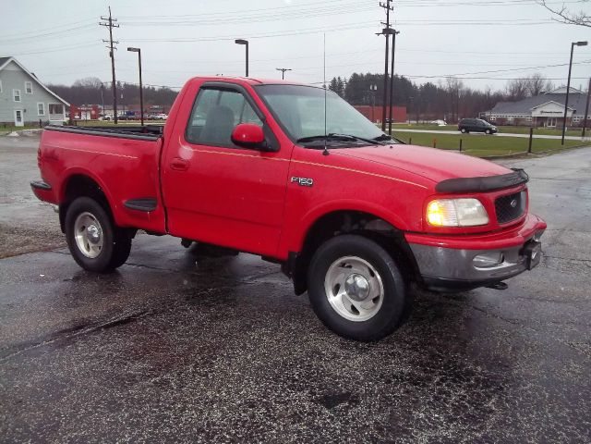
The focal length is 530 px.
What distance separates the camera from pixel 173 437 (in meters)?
2.79

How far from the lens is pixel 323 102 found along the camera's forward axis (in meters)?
5.07

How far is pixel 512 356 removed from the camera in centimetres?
381

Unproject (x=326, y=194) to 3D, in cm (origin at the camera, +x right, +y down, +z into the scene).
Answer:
(23, -20, 391)

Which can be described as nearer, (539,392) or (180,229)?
(539,392)

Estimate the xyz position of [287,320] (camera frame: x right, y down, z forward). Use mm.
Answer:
(-67, 841, 4512)

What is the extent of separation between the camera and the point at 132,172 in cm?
511

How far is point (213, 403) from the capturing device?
313 cm

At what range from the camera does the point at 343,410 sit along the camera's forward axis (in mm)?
3068

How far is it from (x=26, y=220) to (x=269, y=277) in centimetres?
530

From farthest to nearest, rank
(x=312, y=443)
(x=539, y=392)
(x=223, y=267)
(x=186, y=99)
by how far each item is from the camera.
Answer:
(x=223, y=267)
(x=186, y=99)
(x=539, y=392)
(x=312, y=443)

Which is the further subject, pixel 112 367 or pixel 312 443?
pixel 112 367

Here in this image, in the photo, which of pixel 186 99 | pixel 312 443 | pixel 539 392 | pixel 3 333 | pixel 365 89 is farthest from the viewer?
pixel 365 89

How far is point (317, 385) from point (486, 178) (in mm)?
1821

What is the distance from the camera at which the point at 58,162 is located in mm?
5773

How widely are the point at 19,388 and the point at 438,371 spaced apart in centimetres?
271

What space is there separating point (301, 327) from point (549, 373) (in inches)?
72.8

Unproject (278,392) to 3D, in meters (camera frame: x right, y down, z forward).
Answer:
(-0.11, 1.06, 3.27)

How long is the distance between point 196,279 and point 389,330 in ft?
8.32

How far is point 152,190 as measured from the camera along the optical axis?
5008 mm

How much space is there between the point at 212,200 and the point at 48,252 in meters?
3.42

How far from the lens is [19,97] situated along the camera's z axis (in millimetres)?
63906

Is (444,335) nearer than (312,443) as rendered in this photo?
No
